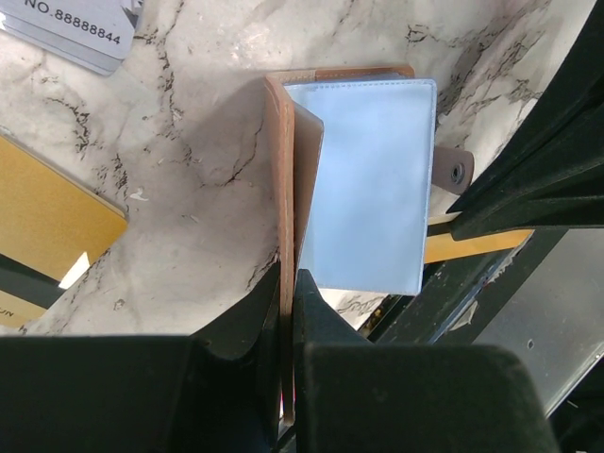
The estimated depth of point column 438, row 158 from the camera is 198 millimetres.
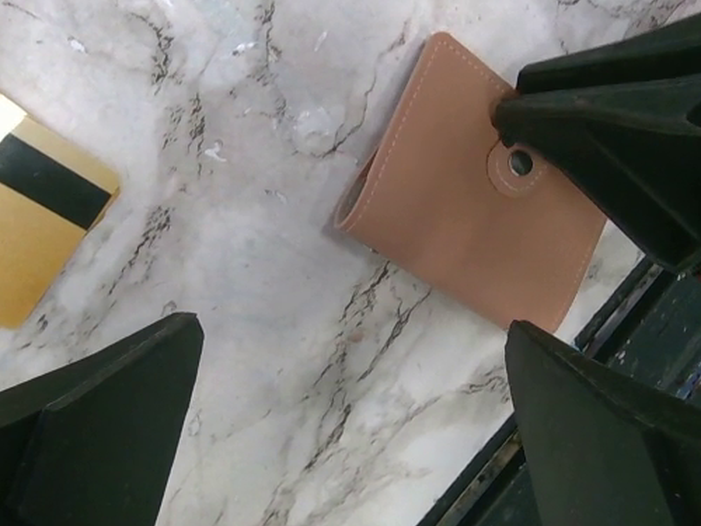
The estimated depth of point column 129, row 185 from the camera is 165 millimetres.
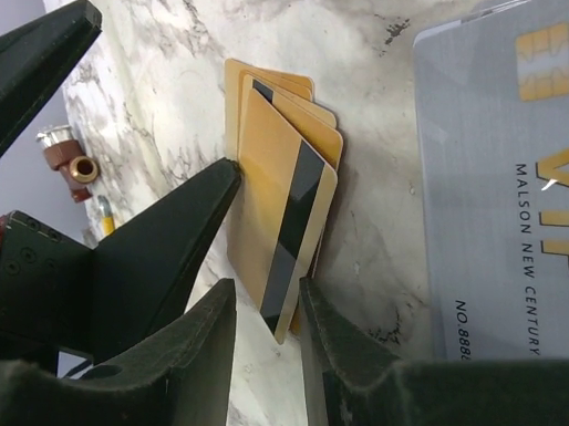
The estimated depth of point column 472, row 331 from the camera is 98 millimetres.
